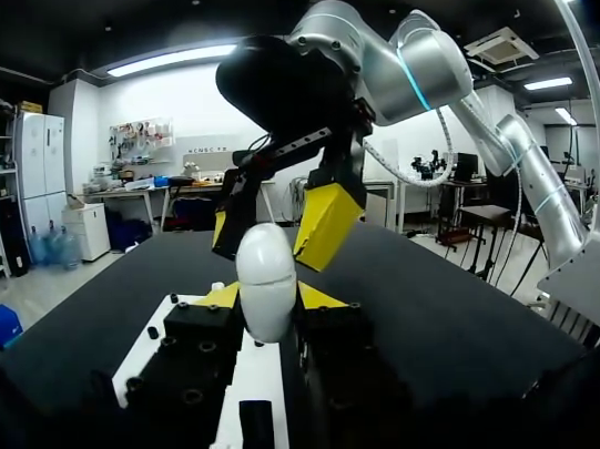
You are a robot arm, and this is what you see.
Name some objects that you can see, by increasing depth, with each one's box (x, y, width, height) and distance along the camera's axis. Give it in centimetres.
- black monitor: [454, 153, 24, 29]; 195.7 cm
- white drawer cabinet: [62, 204, 48, 57]; 196.1 cm
- white workbench: [83, 181, 192, 52]; 254.2 cm

